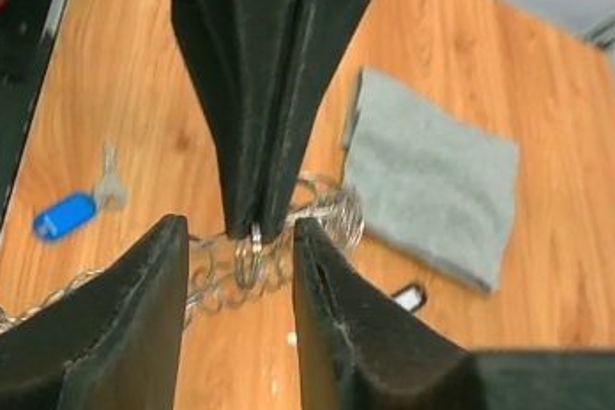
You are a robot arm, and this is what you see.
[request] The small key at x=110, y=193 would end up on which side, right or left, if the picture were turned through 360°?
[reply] Left.
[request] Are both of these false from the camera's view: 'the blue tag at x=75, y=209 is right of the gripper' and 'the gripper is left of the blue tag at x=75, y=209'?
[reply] Yes.
